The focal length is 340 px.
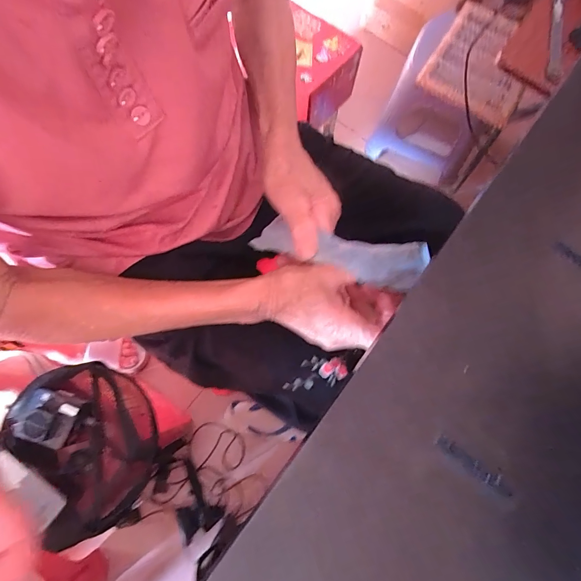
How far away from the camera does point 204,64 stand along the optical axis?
23.7 centimetres

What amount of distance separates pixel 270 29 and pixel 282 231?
209 mm

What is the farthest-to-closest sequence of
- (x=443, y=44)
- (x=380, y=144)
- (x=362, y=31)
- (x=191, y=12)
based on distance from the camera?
(x=362, y=31) → (x=380, y=144) → (x=443, y=44) → (x=191, y=12)

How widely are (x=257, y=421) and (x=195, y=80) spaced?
814mm

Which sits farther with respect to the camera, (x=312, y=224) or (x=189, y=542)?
(x=189, y=542)

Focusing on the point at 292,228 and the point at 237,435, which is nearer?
the point at 292,228

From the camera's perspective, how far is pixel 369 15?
4.280ft

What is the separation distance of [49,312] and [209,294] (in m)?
0.12

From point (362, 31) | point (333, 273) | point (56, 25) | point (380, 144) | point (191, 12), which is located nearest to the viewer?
point (56, 25)

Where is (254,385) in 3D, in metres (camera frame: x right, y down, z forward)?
(-0.039, 0.105, 0.376)

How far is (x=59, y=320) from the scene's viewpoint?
0.891 ft

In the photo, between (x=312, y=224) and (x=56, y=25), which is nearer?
(x=56, y=25)

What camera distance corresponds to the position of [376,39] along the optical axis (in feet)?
4.26

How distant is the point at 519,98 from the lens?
827 mm

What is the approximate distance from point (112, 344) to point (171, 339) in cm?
64.8

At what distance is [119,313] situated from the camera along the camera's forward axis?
28.5 centimetres

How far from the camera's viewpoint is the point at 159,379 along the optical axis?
927 millimetres

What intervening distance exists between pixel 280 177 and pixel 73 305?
7.96 inches

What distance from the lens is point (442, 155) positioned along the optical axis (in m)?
1.11

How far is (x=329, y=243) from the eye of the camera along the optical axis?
0.30m

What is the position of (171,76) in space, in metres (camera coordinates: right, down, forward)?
(-0.080, -0.145, 0.230)

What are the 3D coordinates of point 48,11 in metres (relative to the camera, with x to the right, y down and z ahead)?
(-0.106, -0.122, 0.148)

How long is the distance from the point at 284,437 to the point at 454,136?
3.426 feet
